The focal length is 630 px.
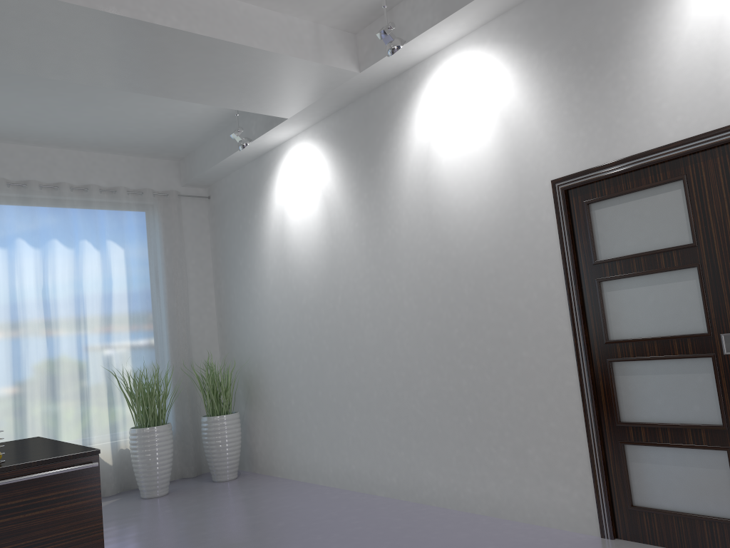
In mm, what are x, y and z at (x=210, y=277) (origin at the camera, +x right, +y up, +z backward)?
(-1777, -37, -7278)

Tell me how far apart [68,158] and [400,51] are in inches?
154

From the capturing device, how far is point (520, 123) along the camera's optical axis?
3940 millimetres

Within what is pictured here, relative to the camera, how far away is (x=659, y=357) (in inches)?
130

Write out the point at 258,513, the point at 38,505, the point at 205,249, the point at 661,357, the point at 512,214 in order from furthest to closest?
the point at 205,249 > the point at 258,513 > the point at 512,214 > the point at 661,357 > the point at 38,505

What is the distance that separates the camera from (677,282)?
10.6 feet

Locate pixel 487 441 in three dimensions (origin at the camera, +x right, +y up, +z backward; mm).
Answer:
(813, -1105, -4179)

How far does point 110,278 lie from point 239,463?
231cm

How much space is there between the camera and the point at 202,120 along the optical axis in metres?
6.10

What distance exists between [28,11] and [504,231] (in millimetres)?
3026

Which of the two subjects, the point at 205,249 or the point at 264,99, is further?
the point at 205,249

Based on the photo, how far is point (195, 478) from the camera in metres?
6.64

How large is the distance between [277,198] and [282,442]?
2380mm

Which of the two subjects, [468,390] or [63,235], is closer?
[468,390]

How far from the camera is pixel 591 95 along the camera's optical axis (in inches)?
140

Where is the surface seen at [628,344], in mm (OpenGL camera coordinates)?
(1432, -386, -3438)

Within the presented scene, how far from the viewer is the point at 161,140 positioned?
653 cm

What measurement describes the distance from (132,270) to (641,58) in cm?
522

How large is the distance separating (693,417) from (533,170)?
1.65 meters

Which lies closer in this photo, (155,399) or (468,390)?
(468,390)

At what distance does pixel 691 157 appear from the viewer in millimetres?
3169

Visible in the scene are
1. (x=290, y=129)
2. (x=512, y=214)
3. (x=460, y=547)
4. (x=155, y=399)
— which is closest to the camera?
(x=460, y=547)

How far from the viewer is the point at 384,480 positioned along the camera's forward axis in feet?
16.4
